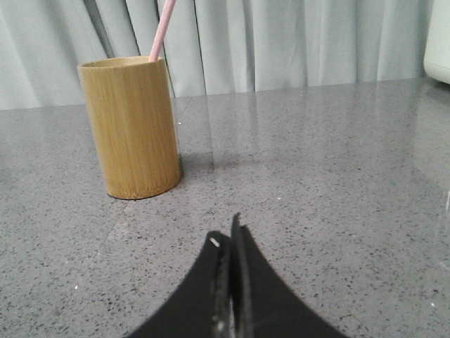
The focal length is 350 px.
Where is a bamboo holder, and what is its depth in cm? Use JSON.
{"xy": [125, 89], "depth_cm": 30.7}
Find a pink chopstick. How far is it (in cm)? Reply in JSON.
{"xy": [166, 20], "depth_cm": 31.0}
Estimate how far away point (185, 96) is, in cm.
77.1
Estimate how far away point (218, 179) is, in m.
0.376
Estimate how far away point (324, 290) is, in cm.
21.7
